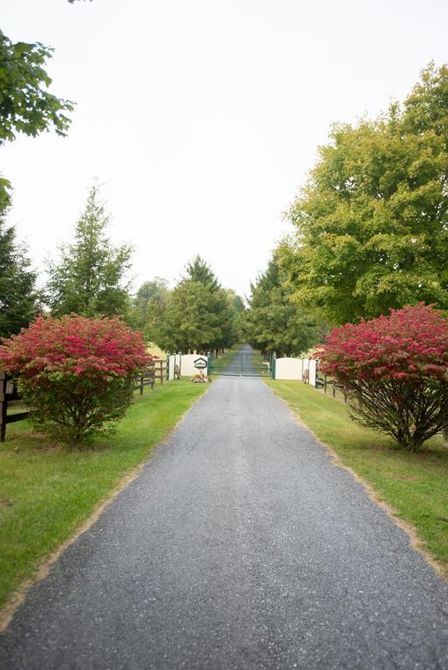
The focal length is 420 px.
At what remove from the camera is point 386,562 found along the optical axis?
4.14 m

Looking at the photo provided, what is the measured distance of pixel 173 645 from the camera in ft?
9.57

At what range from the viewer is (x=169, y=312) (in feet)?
126

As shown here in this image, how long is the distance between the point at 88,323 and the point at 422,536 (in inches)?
266

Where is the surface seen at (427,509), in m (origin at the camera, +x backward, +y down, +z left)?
(-5.53, 2.28, -2.66)

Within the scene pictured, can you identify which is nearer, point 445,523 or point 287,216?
point 445,523

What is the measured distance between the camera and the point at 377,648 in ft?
9.62

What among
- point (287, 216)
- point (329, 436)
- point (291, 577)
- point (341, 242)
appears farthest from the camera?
point (287, 216)

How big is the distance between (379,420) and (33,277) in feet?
45.5

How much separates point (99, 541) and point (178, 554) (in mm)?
891

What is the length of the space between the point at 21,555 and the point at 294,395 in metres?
16.2

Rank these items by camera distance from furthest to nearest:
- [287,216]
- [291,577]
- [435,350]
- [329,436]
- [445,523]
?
[287,216] → [329,436] → [435,350] → [445,523] → [291,577]

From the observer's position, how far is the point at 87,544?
4.40 meters

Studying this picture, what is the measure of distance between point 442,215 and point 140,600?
1706 centimetres

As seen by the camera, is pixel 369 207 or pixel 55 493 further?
pixel 369 207

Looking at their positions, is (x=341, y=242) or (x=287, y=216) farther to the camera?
(x=287, y=216)

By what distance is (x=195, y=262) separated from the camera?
152 feet

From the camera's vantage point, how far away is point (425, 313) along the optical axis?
349 inches

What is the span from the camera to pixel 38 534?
4.53 meters

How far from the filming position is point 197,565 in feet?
13.1

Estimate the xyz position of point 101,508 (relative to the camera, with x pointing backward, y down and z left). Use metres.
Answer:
(-5.43, 2.23, 1.57)

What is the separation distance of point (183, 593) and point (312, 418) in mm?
9905

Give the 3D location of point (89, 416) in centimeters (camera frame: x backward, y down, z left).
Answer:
(-849, 164, 271)
